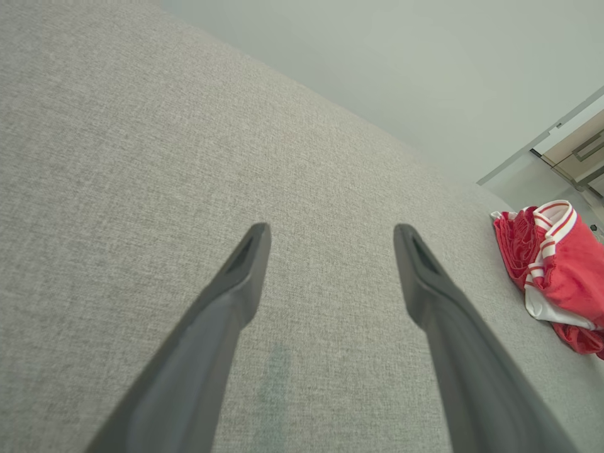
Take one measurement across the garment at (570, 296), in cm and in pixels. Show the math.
Actual size: about 18.5 cm
Opposite edges: (533, 206), (595, 355)
Size in pixels = sqrt((595 - 533)^2 + (355 - 206)^2) = 161 px
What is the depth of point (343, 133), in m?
0.32
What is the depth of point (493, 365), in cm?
6.2
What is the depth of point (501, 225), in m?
0.40
